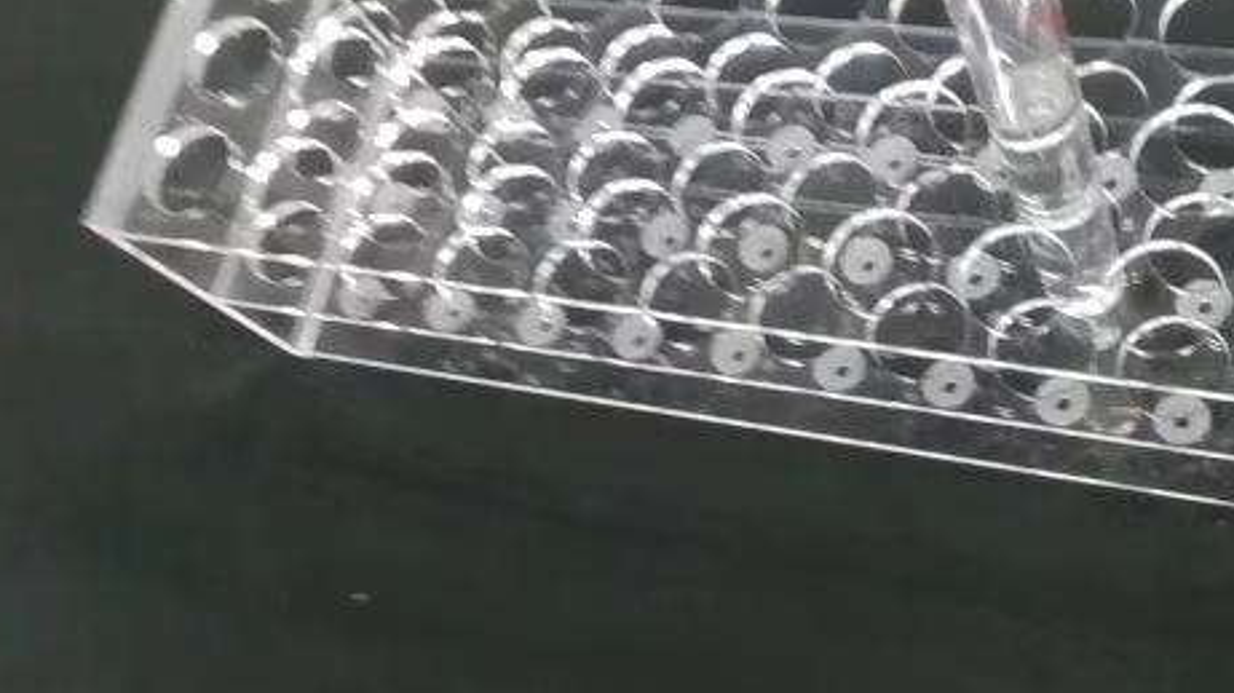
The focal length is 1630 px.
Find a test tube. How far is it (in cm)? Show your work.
Position in the image: (1010, 54)
Endpoints: (961, 50), (1060, 17)
Span in pixels = √((1060 - 961)² + (50 - 17)²) = 104 px
Physical span ≈ 1.5 cm
Depth = focal length × physical span / span in pixels = 1630 × 1.5 / 104 = 23.5 cm
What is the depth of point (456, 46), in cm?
33.4
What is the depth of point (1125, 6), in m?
0.29
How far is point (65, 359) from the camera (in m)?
0.40
